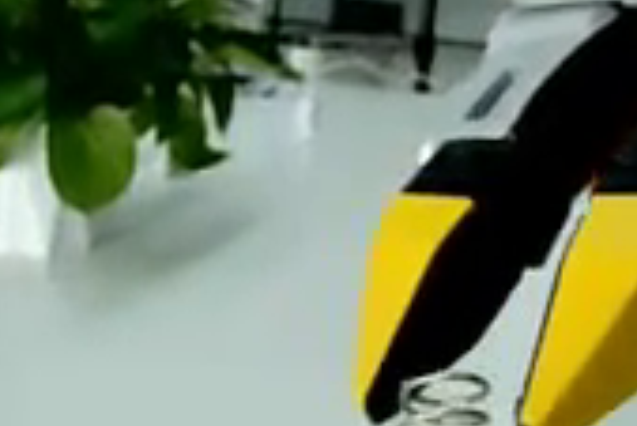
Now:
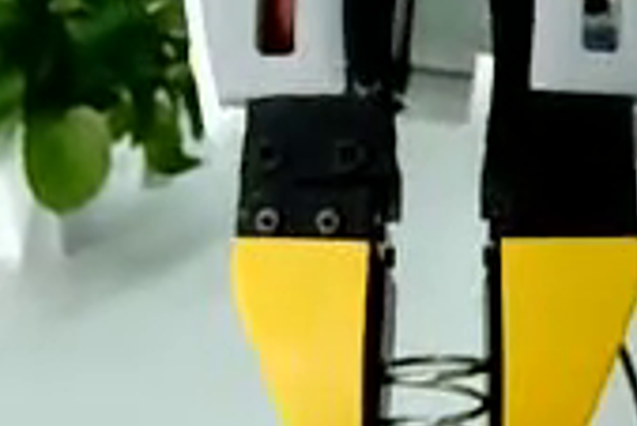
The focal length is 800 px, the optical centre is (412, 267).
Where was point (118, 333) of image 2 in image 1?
[146, 333]
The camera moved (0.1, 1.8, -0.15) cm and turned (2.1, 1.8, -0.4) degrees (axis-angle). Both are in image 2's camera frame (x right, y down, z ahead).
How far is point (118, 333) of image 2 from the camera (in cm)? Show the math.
Same point in image 1: (146, 333)
Lens distortion: too large to triangulate
Estimated depth ~ 54.2 cm
